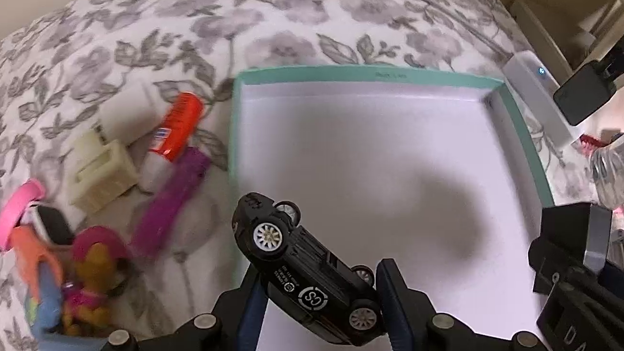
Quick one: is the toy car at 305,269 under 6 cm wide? Yes
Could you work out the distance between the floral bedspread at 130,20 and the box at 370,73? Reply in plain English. Between the floral bedspread at 130,20 and the box at 370,73, the distance is 28.2 cm.
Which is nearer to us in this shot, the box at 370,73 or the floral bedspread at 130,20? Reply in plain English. Between the floral bedspread at 130,20 and the box at 370,73, the nearer to the camera turns out to be the box.
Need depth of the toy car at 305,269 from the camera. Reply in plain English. The estimated depth of the toy car at 305,269 from the camera is 9.7 cm.
